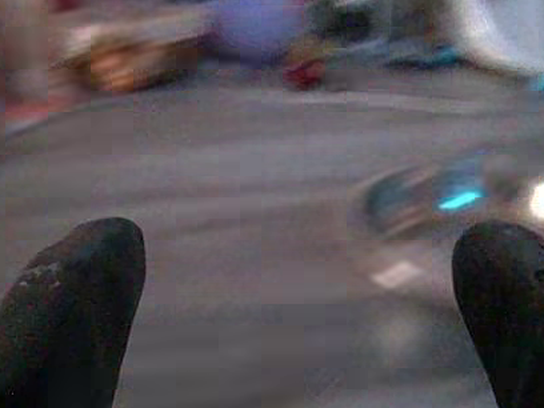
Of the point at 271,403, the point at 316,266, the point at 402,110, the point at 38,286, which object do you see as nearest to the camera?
the point at 38,286

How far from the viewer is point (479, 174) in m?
0.315

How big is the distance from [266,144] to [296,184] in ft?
0.248

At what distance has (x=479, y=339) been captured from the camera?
0.092 metres

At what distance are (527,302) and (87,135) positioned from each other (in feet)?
1.448

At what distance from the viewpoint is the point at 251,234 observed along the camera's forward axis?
0.320 metres

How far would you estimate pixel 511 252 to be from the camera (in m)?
0.086

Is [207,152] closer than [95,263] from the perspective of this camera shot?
No

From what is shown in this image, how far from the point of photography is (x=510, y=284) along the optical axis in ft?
0.265

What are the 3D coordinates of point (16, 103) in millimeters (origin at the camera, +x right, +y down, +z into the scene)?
(-245, -97, 515)

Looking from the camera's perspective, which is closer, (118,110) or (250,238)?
(250,238)

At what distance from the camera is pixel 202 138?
0.453m

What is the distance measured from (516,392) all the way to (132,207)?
305 mm

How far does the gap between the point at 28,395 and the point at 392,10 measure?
72.5 centimetres

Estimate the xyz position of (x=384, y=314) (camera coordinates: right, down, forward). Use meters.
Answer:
(0.054, 0.053, 0.257)

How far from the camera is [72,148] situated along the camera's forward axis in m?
0.443

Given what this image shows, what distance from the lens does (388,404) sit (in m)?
0.213

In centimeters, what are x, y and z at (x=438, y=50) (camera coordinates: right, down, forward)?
(19.2, -17.8, 62.8)

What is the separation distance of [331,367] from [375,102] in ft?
1.118

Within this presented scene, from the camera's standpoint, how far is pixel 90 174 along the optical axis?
15.74 inches

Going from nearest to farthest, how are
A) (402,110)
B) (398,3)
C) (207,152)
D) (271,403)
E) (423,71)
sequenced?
(271,403)
(207,152)
(402,110)
(423,71)
(398,3)

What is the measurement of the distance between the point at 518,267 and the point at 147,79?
0.532m

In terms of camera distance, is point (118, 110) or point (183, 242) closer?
point (183, 242)
